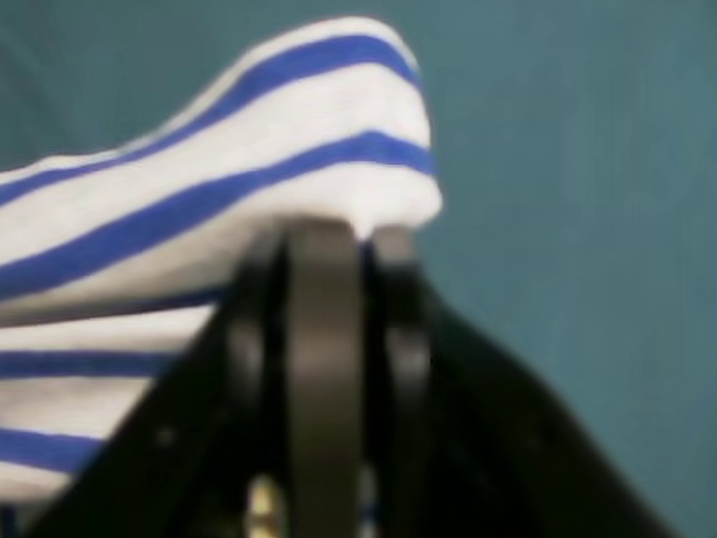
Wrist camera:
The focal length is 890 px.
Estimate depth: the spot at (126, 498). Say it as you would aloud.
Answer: Seven centimetres.
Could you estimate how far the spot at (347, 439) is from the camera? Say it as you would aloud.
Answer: Nine centimetres.
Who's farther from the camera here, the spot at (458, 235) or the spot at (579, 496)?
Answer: The spot at (458, 235).
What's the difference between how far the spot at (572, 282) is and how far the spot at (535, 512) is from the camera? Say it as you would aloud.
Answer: Fifteen centimetres.
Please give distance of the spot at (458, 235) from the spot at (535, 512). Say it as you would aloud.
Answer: Sixteen centimetres.
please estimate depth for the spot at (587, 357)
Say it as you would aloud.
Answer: Twenty-one centimetres.
